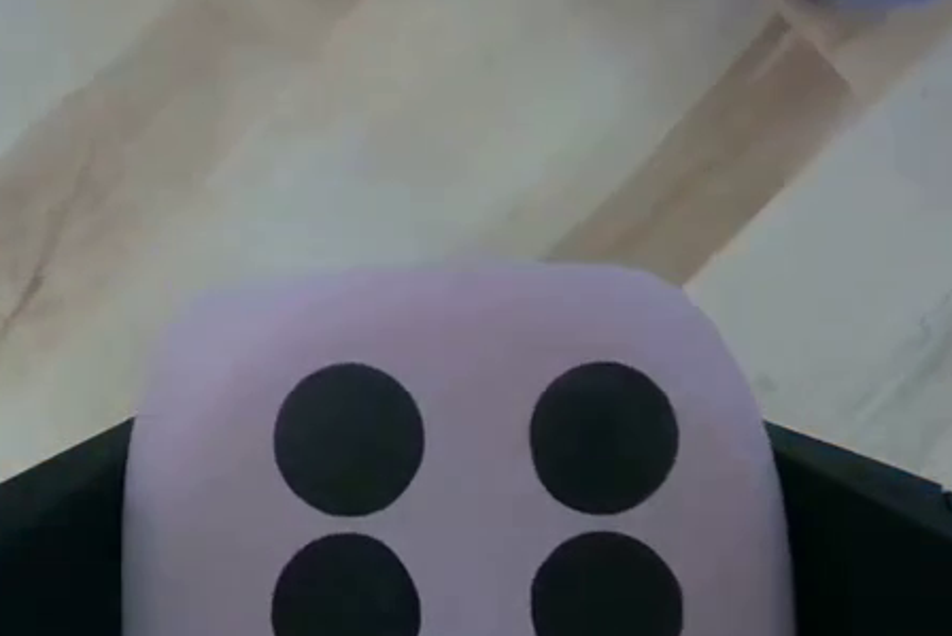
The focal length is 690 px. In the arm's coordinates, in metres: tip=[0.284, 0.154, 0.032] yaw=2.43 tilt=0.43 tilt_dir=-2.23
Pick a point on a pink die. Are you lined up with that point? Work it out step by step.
Pink die: pixel (453, 492)
Spot straight below the gripper: (444, 424)
Offset right in the picture ~ -0.002 m
Offset up in the picture ~ -0.003 m
Picture right, in the arm's axes = (cos(yaw), sin(yaw)) = (cos(2.43), sin(2.43)) = (-0.757, 0.653)
Picture up, in the arm's axes = (-sin(yaw), cos(yaw)) = (-0.653, -0.757)
Move = offset right * picture right + offset up * picture up = -0.002 * (-0.757, 0.653) + (-0.003) * (-0.653, -0.757) = (0.003, 0.001) m
New position = tip + move = (0.284, 0.154) + (0.003, 0.001) = (0.287, 0.155) m
Length of the move = sqrt(0.003**2 + 0.001**2) = 0.003 m
Lined up (within 0.02 m)? 0.003 < 0.02, so yes
